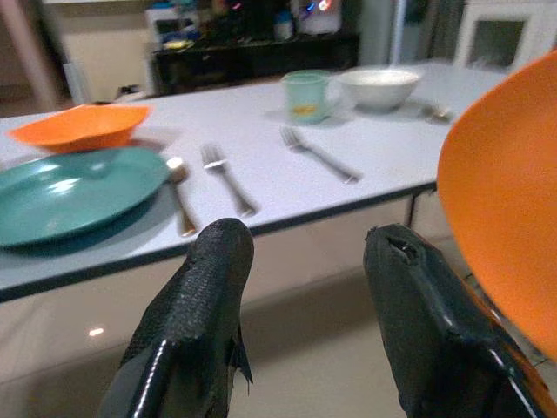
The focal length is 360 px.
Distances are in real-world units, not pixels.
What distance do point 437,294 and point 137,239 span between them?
1.094 feet

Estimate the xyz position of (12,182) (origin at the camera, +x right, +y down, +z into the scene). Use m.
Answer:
(-0.318, -0.031, 0.416)

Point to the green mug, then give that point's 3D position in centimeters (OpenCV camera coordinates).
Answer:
(305,97), at (4.3, -20.6, 65.8)

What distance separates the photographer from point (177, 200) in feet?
1.371

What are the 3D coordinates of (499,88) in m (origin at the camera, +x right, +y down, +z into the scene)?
(0.162, -0.090, 0.263)

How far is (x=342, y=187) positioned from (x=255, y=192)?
10.9 cm

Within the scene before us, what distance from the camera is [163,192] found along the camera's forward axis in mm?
434

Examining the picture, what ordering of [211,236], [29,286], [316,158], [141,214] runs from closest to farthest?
[211,236], [29,286], [141,214], [316,158]

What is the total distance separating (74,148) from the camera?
0.492 metres

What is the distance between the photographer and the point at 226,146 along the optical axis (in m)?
0.572

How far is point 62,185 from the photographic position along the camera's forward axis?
44.6 cm

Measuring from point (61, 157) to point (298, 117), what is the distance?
0.408m

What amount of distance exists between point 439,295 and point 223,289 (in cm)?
4.0

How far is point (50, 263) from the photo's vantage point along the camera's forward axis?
0.321 metres

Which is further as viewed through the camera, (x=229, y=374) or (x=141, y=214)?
(x=141, y=214)

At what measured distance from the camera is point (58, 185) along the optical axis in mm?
445

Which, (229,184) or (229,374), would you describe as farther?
(229,184)

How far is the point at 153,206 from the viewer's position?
403 millimetres
